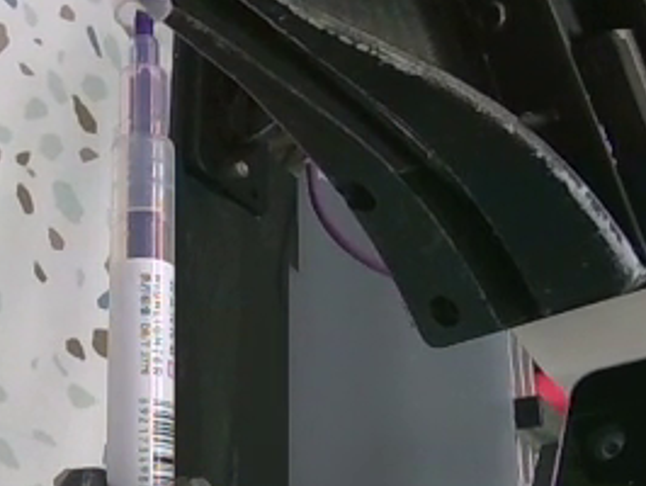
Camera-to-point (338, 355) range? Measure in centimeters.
Roughly 61.6 centimeters.

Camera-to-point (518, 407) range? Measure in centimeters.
Roughly 90.7 centimeters.

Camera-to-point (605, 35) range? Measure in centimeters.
Roughly 19.8 centimeters.

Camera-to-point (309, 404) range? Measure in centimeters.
Roughly 56.6 centimeters.

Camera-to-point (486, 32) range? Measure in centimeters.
Roughly 20.5 centimeters.

